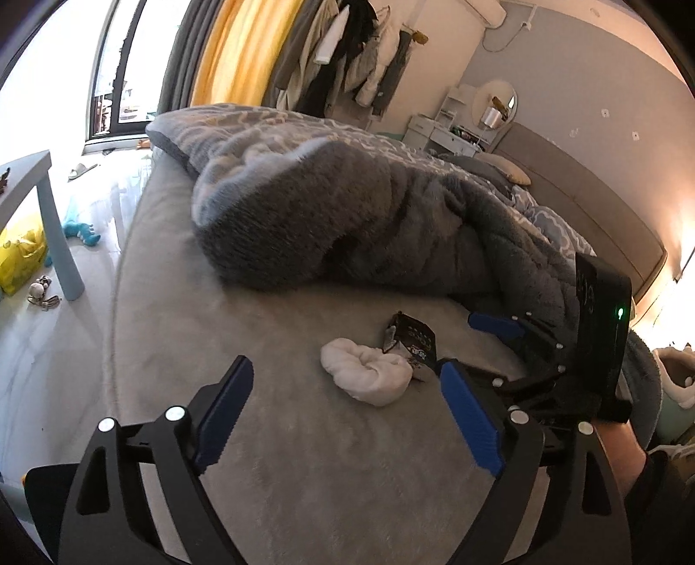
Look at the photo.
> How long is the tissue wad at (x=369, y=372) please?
7.2 centimetres
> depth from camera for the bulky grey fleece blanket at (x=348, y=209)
21.1 centimetres
